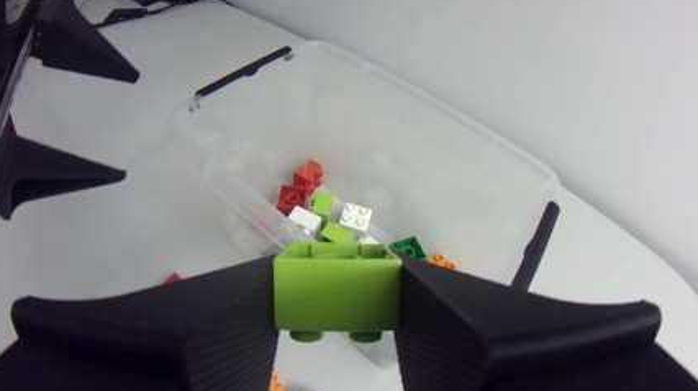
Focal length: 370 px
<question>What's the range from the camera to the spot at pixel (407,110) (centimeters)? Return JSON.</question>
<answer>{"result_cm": 33.4}</answer>
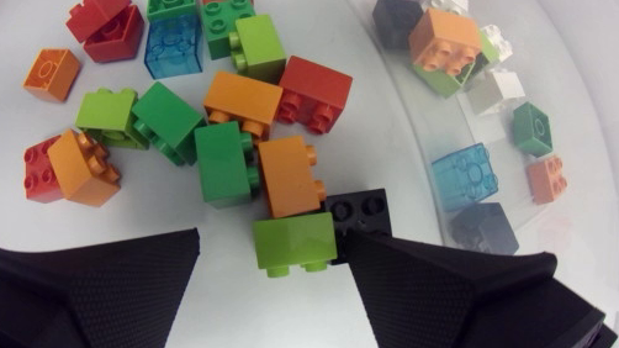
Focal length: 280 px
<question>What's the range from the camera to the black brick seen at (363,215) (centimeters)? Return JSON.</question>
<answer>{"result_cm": 12.3}</answer>
